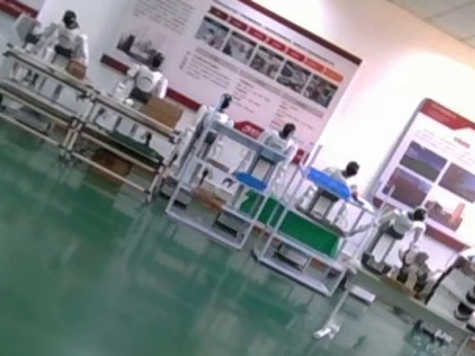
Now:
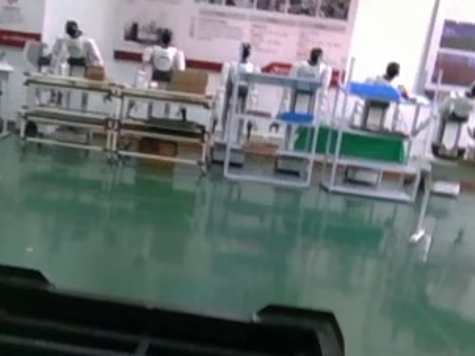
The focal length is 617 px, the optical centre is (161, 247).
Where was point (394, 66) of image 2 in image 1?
[354, 166]
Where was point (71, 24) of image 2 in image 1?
[70, 14]
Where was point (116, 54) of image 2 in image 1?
[104, 58]
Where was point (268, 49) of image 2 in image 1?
[247, 107]
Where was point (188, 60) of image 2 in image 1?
[170, 90]
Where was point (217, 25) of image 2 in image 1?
[208, 68]
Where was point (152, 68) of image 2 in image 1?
[134, 85]
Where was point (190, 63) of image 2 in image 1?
[171, 93]
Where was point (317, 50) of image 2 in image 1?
[291, 126]
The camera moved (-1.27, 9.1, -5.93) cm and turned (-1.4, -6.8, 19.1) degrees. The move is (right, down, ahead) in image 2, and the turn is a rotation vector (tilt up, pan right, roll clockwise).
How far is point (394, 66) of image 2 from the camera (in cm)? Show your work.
In image 1: (354, 166)
Lens distortion: small
Without the rotation = (354, 166) rotated by (1.4, 6.8, -19.1) degrees = (395, 73)
Disparity in y = 73 - 66 = 7 px, too small to triangulate
Estimated depth ~ 638.0 cm
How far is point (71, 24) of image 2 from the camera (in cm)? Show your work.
In image 1: (70, 14)
Lens distortion: small
Without the rotation = (70, 14) rotated by (1.4, 6.8, -19.1) degrees = (69, 32)
Disparity in y = 32 - 24 = 8 px, too small to triangulate
Estimated depth ~ 661.9 cm
